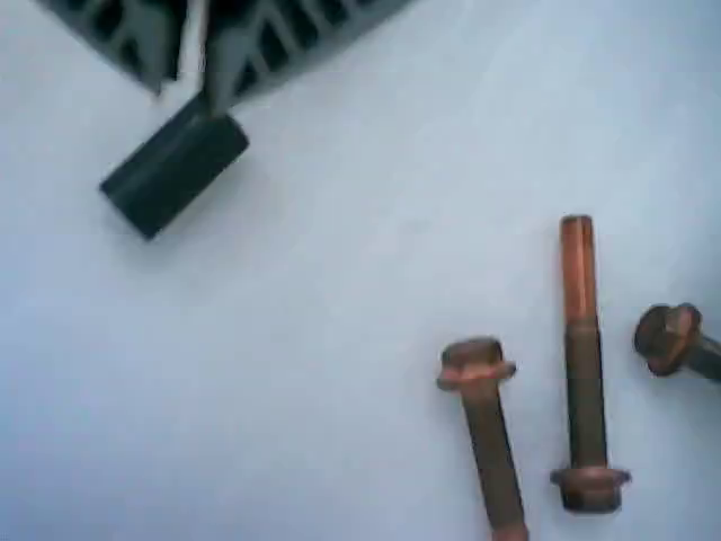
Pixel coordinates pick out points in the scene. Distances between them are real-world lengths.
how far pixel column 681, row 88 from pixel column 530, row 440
Approximately 215 millimeters.
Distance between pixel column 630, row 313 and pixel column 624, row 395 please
Approximately 45 millimeters.
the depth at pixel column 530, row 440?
Approximately 279 millimeters.
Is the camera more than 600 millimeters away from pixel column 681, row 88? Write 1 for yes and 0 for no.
0
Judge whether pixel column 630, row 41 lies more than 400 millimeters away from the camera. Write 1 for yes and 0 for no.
0
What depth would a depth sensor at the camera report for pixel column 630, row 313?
Approximately 282 millimeters.
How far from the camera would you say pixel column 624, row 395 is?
Approximately 280 millimeters.
